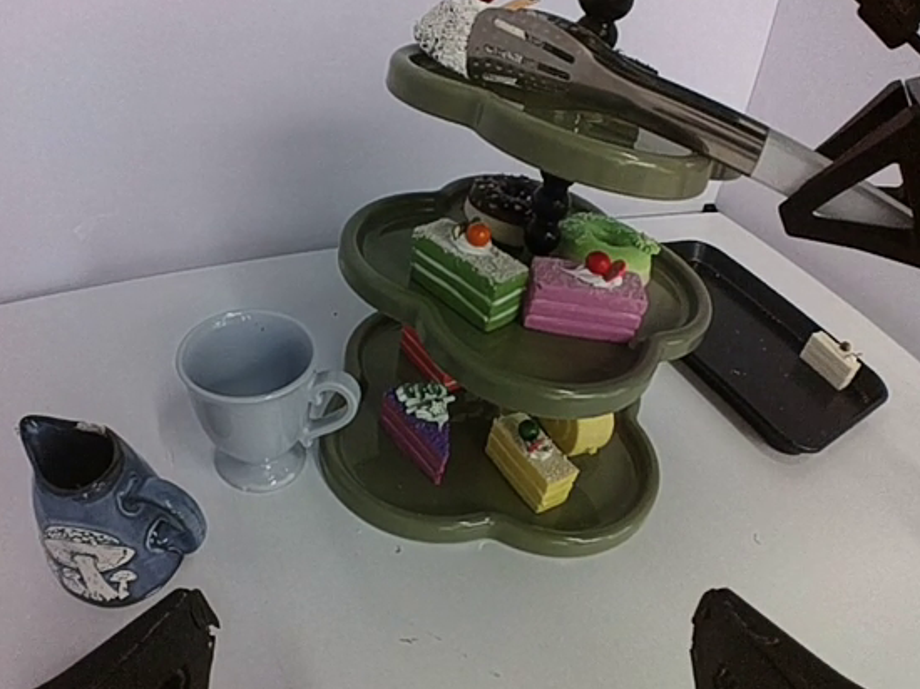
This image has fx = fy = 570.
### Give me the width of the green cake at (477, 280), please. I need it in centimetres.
4.1 cm, roughly.

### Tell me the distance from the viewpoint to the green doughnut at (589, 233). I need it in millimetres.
The depth is 358 mm.

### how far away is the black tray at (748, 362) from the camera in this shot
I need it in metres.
0.557 m or so.

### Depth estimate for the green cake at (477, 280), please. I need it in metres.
0.295 m.

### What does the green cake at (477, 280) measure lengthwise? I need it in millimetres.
I'd put the green cake at (477, 280) at 72 mm.

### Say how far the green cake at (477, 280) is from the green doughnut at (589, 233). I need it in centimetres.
Straight line: 10.4 cm.

